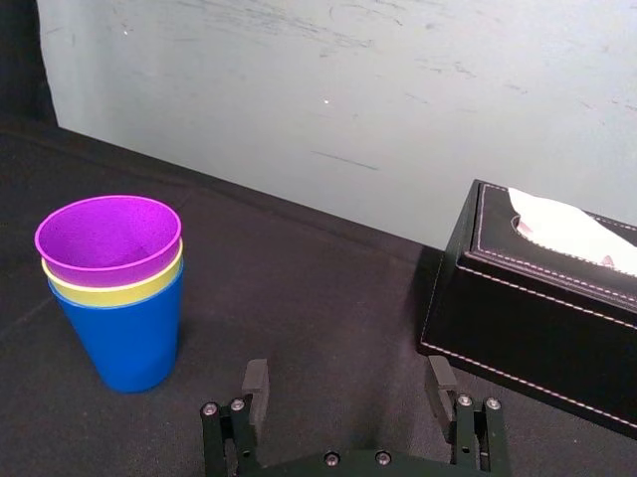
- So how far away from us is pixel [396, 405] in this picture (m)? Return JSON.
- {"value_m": 0.255}
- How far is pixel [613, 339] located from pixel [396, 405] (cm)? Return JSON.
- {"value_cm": 13.6}
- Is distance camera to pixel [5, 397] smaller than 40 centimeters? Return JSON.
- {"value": true}
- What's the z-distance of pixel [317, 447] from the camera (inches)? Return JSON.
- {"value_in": 8.8}
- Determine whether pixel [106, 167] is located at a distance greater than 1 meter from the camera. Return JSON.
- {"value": false}
